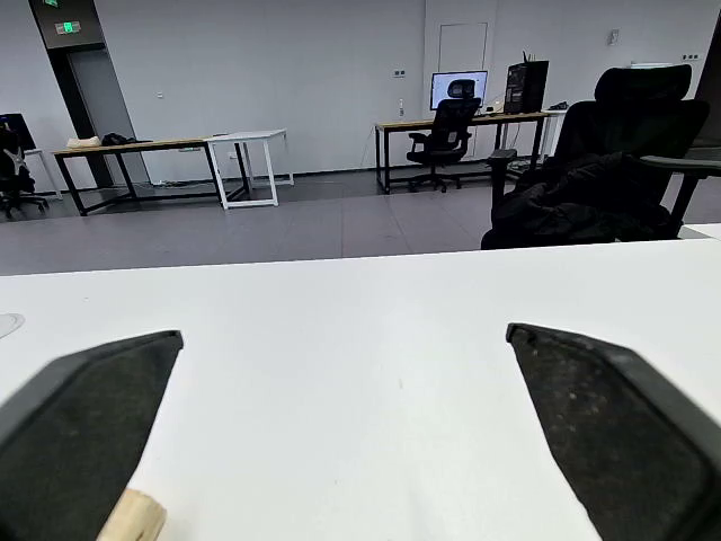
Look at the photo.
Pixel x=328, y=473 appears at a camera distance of 17.2 cm.
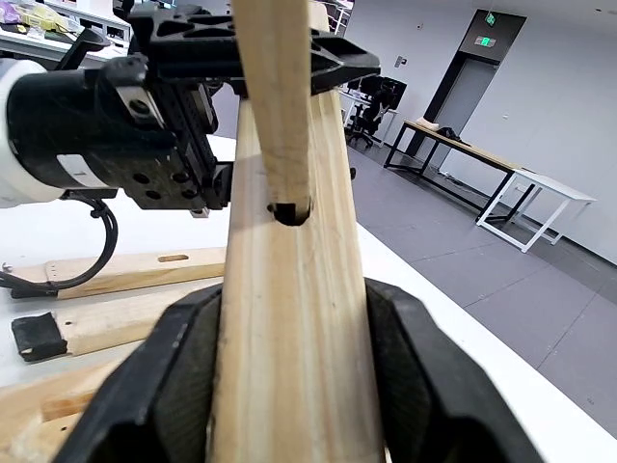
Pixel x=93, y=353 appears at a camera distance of 23.4 cm.
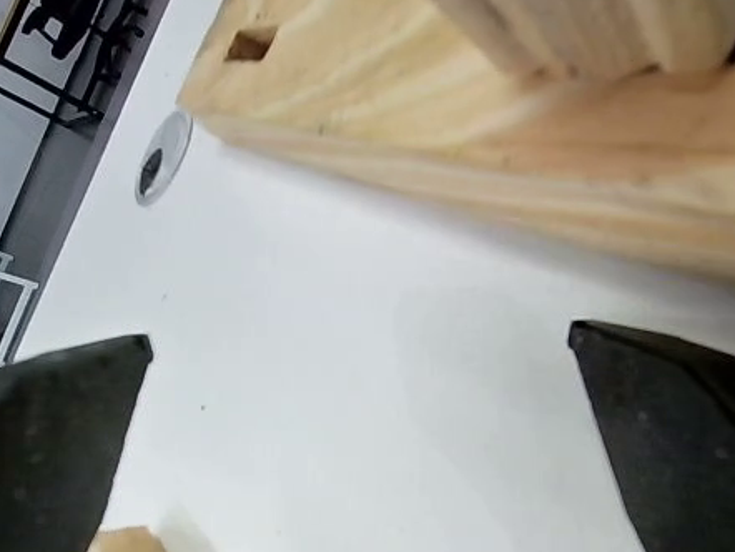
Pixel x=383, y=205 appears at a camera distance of 16.7 cm.
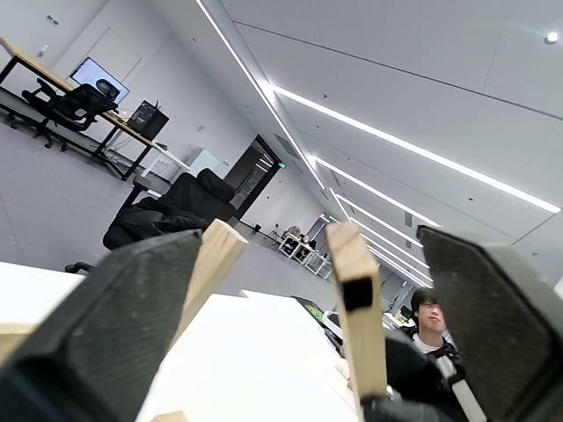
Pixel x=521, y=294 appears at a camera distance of 5.3 cm.
